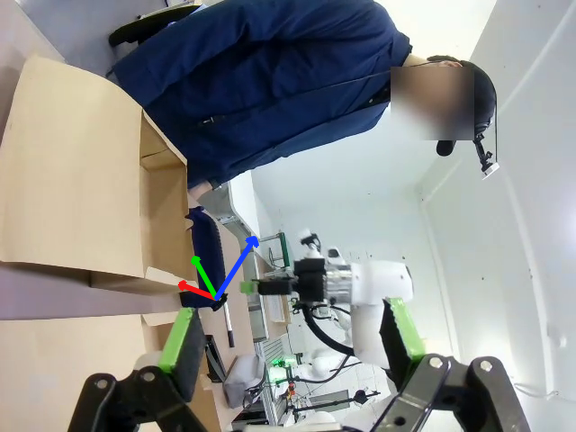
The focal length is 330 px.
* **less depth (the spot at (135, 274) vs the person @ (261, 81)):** spot at (135, 274)
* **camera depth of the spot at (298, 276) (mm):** 635
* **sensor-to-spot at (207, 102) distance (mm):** 653
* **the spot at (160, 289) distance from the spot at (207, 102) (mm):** 409
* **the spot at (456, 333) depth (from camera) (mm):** 3055
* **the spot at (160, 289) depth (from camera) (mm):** 445
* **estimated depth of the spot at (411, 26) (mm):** 1965
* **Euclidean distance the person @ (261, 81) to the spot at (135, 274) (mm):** 473
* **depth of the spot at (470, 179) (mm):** 2602
